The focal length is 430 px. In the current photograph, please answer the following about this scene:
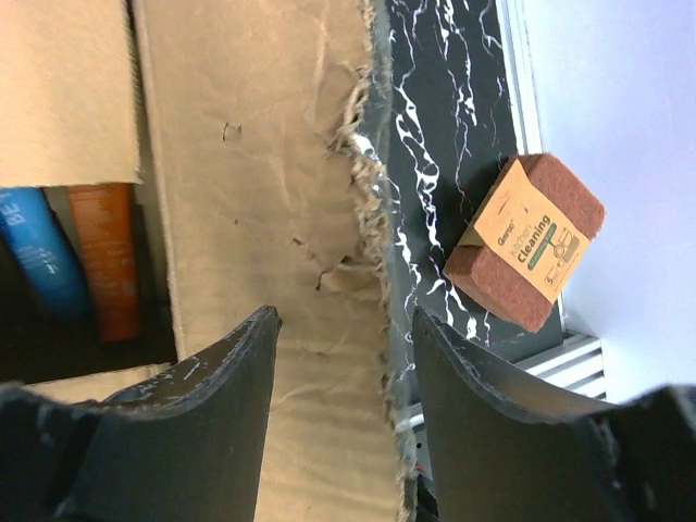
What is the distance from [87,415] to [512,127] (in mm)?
478

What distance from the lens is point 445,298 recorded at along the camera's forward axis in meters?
0.43

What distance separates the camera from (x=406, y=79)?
0.40 metres

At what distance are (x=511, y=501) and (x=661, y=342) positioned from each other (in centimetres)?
48.3

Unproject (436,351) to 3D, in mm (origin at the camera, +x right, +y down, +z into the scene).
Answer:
(22, 23, 111)

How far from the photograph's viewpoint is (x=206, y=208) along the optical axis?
0.16m

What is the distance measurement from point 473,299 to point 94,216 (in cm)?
34.7

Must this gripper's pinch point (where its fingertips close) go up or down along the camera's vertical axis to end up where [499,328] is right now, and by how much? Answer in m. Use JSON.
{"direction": "down", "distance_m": 0.050}

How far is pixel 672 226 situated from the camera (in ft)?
1.29

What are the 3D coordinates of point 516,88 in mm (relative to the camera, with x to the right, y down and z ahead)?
(172, -186, 444)

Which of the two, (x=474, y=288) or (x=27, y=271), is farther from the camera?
(x=474, y=288)

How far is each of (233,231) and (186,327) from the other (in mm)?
49

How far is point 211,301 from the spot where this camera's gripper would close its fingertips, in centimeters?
5.6

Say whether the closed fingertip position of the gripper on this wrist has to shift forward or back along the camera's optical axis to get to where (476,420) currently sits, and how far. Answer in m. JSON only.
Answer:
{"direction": "back", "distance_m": 0.072}

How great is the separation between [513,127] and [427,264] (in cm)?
17.5

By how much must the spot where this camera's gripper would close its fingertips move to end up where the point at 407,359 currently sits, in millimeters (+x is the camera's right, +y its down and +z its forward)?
(57, 74, 277)

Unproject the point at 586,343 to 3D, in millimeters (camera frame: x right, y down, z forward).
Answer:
(286, 94, 516)

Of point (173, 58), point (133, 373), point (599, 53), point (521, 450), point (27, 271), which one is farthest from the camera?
point (599, 53)

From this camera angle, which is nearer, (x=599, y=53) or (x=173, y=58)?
(x=173, y=58)

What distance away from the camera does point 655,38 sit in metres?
0.36

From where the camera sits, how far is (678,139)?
0.37 metres

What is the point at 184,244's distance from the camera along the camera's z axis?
166mm

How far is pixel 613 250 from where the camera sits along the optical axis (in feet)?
1.50

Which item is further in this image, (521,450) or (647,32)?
(647,32)

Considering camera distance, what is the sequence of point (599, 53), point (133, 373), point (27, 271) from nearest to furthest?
point (133, 373) < point (27, 271) < point (599, 53)

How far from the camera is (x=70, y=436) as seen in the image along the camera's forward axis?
4.4cm

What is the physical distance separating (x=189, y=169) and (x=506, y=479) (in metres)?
0.14
